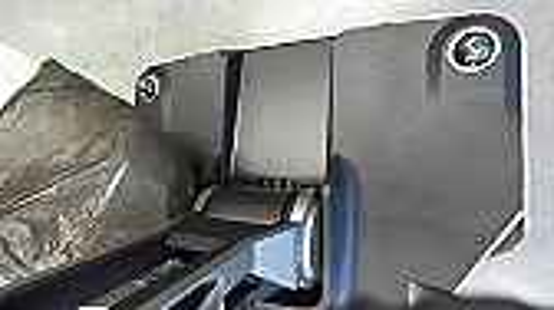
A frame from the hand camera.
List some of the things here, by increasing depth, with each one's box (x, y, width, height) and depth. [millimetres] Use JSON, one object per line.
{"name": "dark brown plastic bag", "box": [0, 59, 195, 228], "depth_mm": 324}
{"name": "black plastic panel", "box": [333, 16, 191, 287], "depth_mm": 377}
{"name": "black plastic panel", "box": [234, 40, 99, 145], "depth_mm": 522}

